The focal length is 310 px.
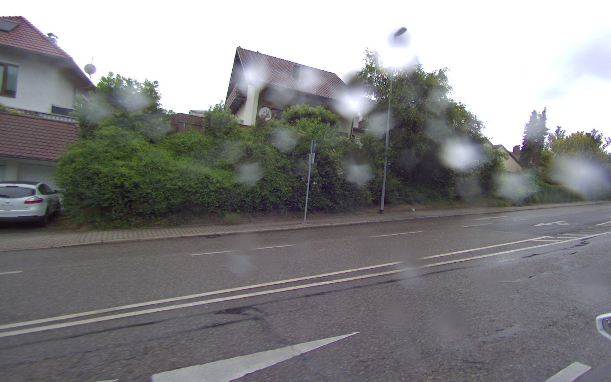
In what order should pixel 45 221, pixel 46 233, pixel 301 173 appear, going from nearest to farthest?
1. pixel 46 233
2. pixel 45 221
3. pixel 301 173

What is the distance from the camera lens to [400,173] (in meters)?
22.3

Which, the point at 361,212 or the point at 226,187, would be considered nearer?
the point at 226,187

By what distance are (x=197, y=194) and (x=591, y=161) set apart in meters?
62.2

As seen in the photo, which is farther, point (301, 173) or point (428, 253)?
point (301, 173)

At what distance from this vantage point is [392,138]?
1908cm

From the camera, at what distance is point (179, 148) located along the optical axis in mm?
14373

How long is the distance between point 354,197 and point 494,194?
70.9 feet

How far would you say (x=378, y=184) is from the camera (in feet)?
60.9

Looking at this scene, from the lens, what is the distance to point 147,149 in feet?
39.4

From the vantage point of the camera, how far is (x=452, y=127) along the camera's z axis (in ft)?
67.2

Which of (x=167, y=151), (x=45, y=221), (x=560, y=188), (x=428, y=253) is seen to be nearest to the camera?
(x=428, y=253)

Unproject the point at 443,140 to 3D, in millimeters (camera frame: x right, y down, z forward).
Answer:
(8309, -3133, 19213)

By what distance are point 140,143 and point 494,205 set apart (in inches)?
1099

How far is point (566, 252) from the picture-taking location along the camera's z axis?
8.15m

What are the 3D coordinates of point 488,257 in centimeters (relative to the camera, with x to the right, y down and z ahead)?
(420, 144, 730)

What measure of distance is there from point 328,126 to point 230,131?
5.56m

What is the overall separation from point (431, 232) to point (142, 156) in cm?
1109

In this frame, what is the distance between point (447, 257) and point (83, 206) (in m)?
12.1

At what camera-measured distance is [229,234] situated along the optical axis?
35.5 feet

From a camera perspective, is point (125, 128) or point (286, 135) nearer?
point (125, 128)

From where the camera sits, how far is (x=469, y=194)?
26955mm

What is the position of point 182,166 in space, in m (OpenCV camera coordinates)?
(-4.87, -0.99, 12.18)
